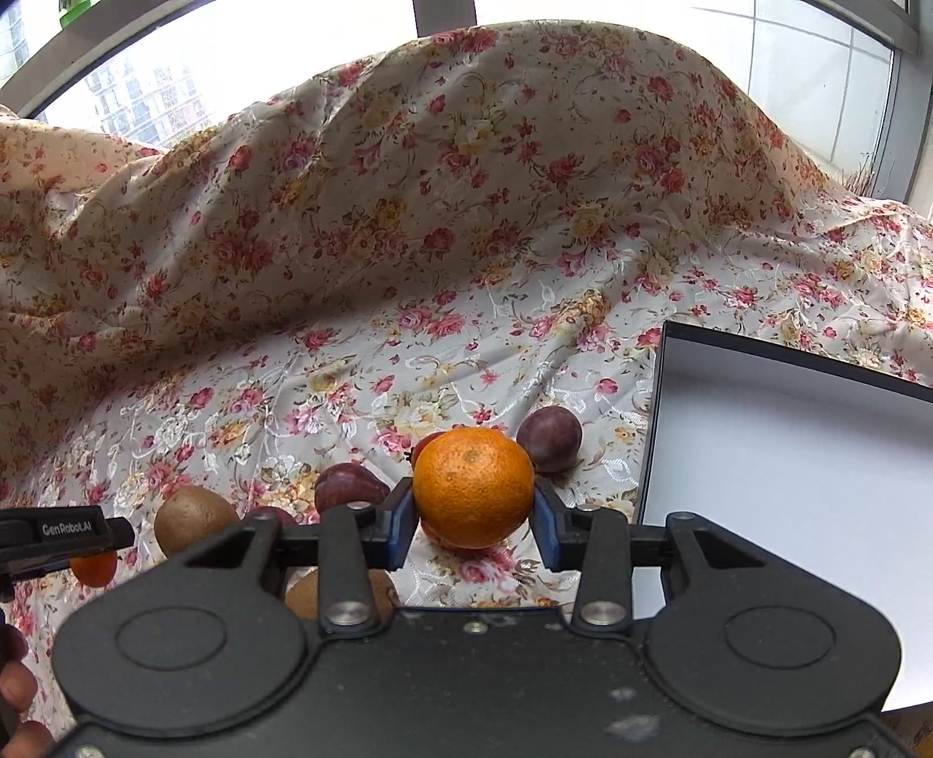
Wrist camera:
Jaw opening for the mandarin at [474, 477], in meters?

0.034 m

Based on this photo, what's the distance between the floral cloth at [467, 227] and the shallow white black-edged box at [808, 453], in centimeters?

30.2 cm

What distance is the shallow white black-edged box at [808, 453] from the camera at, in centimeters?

21.2 cm

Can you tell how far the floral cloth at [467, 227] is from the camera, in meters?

0.339 m

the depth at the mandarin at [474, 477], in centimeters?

11.5 cm

